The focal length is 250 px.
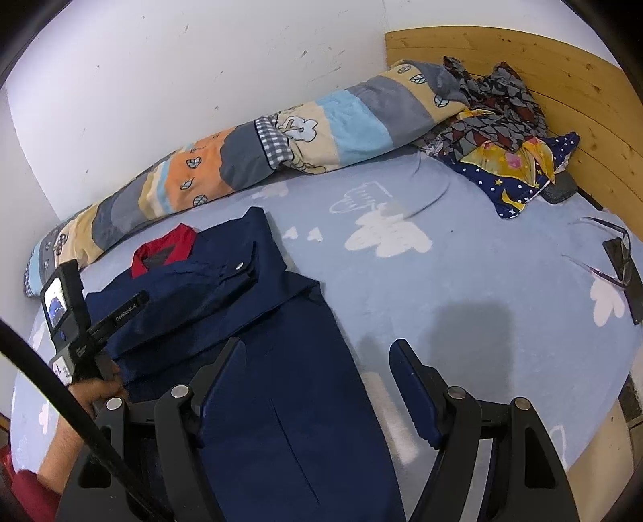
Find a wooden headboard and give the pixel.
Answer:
(563,92)

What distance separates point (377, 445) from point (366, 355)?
0.100 meters

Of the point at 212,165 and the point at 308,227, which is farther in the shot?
the point at 212,165

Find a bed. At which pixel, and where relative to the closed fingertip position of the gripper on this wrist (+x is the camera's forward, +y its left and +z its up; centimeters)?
(482, 281), offset (14.9, -22.1, 2.8)

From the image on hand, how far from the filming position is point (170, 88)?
0.680 meters

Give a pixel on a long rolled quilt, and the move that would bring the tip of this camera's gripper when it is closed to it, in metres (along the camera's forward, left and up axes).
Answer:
(249, 157), offset (0.380, 0.158, 0.311)

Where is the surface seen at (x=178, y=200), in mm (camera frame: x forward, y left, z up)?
(548, 362, 196)

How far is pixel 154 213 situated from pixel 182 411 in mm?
674

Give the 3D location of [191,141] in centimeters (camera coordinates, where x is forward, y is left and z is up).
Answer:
(89.1, 57.5, 61.1)

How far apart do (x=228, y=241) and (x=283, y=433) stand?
0.327 metres

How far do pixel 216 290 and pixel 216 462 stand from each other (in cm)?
23.5

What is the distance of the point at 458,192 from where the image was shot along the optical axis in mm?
414

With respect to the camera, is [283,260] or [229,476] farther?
[283,260]

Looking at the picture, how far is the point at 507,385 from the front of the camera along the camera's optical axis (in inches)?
7.37

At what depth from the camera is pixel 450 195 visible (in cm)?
41.1

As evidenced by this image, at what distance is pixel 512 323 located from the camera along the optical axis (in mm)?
230

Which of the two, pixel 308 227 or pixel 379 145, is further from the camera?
pixel 379 145

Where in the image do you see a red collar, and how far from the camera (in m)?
[177, 249], 0.429 m

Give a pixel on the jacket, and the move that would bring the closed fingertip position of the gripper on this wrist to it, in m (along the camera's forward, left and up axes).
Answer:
(289,386), offset (0.110, 0.030, -0.080)

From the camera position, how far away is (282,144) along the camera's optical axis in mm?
502

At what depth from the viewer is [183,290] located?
1.157 ft

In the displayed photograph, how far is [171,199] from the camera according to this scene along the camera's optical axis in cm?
54.3
